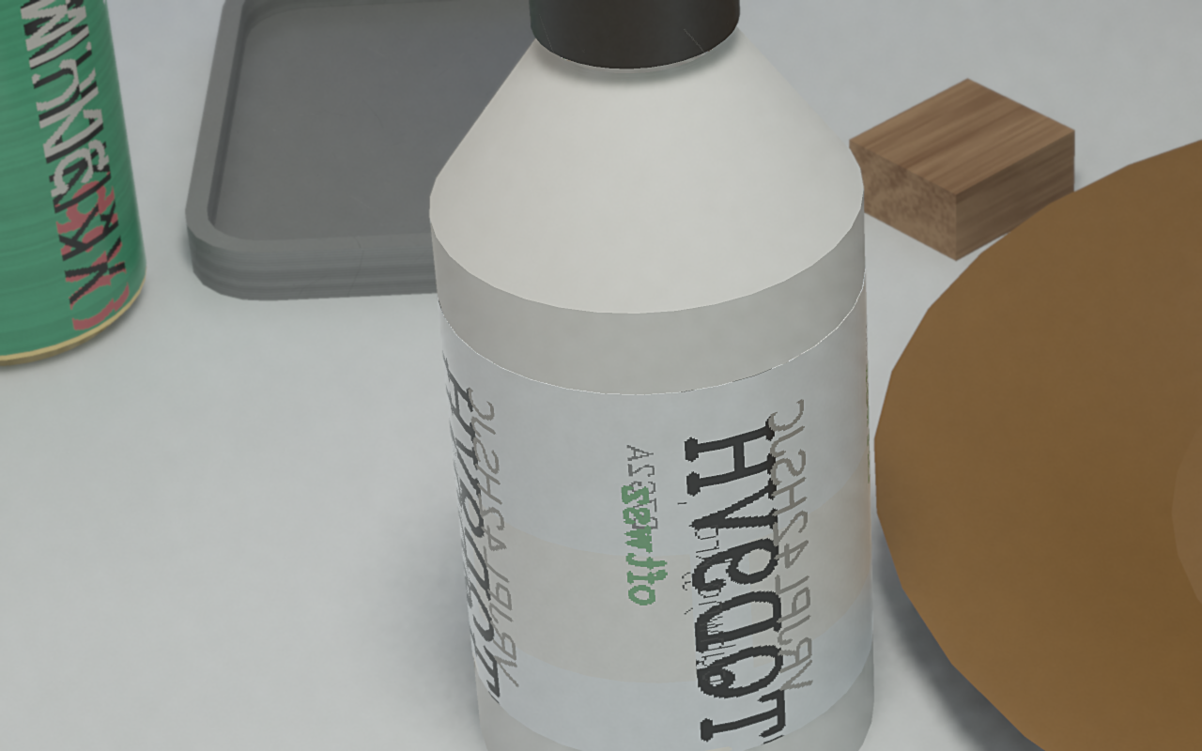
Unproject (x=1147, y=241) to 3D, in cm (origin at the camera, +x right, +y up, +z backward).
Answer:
(10.0, 2.5, -67.9)

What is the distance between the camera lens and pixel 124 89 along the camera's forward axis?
0.78 metres

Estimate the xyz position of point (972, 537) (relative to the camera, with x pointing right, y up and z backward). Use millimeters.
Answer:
(61, -27, -607)

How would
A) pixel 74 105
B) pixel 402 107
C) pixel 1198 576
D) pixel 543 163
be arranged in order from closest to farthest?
pixel 543 163
pixel 1198 576
pixel 74 105
pixel 402 107

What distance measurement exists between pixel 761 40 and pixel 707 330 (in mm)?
263

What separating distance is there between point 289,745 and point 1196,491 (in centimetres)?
16.1

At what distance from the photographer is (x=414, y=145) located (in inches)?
29.27

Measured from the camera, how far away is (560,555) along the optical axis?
0.55 meters

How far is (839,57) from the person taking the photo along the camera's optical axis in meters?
0.77

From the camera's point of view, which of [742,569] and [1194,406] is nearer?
[742,569]

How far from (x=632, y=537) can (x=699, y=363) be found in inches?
1.25

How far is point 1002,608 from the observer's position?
59.1 centimetres

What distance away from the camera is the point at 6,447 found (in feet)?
2.20

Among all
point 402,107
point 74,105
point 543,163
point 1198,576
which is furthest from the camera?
point 402,107

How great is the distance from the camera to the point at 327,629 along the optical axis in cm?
62.1

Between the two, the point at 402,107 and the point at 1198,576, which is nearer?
the point at 1198,576

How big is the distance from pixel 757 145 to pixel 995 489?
0.12 metres

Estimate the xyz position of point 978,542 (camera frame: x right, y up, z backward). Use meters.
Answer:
(0.062, -0.027, -0.606)

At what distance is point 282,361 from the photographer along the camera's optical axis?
0.69m

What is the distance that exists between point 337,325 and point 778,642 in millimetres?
166

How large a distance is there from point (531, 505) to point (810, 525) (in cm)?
4.2

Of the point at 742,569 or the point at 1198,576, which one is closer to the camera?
the point at 742,569

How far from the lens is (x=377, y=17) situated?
2.585 ft
